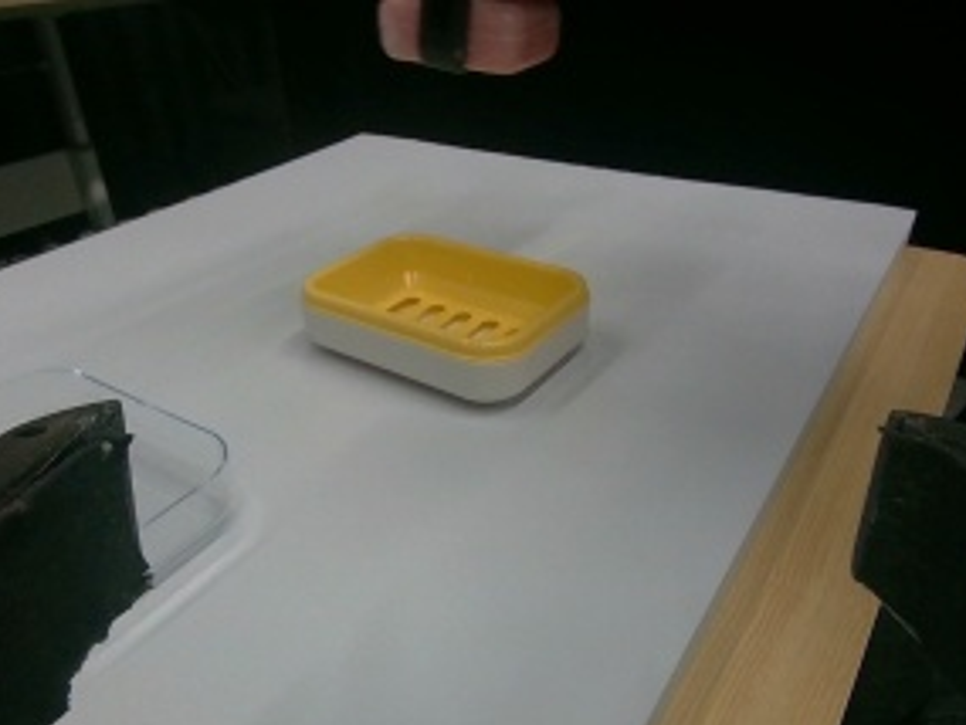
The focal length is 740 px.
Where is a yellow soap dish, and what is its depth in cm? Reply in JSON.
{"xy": [459, 313], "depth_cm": 39.2}
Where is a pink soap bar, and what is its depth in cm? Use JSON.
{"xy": [493, 49], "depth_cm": 33.3}
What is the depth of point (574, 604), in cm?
23.8
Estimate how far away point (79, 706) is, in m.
0.21
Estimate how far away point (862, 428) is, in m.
0.34
